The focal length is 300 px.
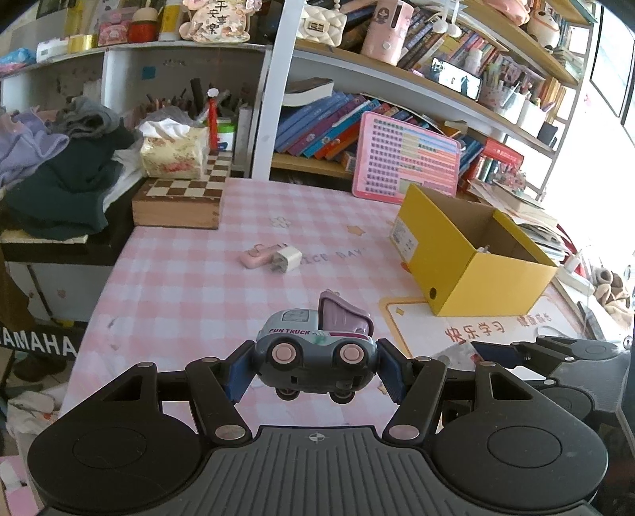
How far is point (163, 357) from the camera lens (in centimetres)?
26.2

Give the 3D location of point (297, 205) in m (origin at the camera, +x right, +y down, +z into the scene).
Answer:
(-0.043, -0.140, 0.586)

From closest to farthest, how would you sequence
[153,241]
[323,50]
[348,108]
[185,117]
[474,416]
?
[474,416]
[153,241]
[323,50]
[185,117]
[348,108]

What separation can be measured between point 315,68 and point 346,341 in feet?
2.855

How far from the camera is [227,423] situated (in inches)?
2.47

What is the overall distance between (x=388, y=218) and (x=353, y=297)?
304 millimetres

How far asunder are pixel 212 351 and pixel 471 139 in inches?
36.84

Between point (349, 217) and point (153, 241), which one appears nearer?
point (153, 241)

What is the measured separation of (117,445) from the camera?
0.047 m

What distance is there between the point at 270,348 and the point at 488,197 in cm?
84.0

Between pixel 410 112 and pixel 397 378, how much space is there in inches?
30.90

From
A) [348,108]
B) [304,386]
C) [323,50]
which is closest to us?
[304,386]

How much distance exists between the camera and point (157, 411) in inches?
2.45

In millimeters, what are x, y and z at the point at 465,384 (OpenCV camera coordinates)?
(48, 36, 84)

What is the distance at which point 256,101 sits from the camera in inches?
22.23

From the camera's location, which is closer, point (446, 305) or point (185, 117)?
point (446, 305)

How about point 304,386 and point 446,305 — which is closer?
point 304,386

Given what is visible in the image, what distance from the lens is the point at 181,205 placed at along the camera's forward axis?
0.414 m

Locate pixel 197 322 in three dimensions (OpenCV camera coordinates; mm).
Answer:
(-134, 53, 307)

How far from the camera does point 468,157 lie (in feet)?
2.611

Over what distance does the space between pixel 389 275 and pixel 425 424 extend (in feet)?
1.358

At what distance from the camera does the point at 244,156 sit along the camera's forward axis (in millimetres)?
666

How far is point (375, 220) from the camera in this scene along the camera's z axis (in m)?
0.612
